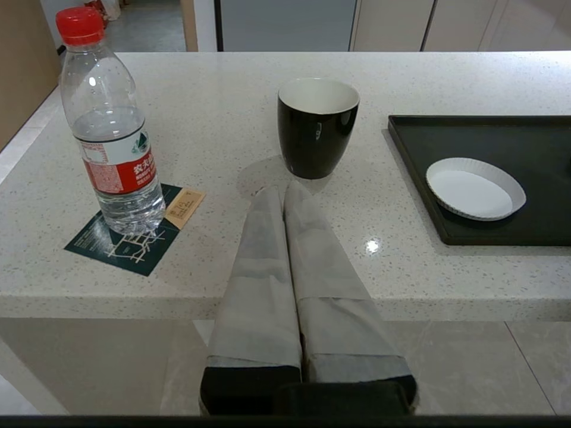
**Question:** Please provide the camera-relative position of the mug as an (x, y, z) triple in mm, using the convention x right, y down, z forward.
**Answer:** (88, -142, 470)

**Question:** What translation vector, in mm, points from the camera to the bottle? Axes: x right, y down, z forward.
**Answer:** (-112, -83, 309)

